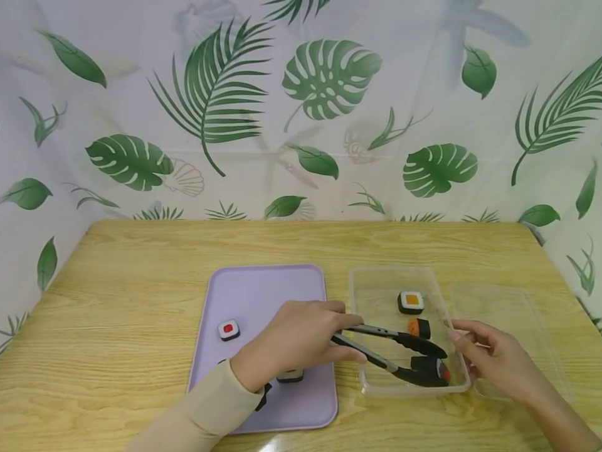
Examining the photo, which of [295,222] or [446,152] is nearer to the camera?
[446,152]

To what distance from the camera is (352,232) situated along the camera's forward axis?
2.370ft

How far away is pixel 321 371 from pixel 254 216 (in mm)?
395

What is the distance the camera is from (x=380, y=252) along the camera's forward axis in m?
0.677

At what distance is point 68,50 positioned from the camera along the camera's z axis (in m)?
0.467

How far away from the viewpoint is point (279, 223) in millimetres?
748

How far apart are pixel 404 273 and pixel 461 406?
250 millimetres

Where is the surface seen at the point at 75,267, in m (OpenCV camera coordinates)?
(-0.452, 0.091, 0.677)

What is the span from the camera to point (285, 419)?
468 mm

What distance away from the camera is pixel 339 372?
50.6cm

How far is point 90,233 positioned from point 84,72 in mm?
397

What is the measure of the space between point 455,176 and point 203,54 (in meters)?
0.501

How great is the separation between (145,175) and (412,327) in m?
0.594

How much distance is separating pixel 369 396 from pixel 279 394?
0.441 feet

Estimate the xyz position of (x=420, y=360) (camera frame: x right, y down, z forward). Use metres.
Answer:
(0.195, 0.244, 0.520)

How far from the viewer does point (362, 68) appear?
18.92 inches

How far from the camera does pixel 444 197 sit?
68.1 centimetres

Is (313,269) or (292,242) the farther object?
(292,242)

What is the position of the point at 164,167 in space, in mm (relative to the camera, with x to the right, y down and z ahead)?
(-264, -126, 646)

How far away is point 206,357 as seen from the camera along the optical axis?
0.523 meters

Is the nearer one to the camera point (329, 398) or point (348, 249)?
point (329, 398)
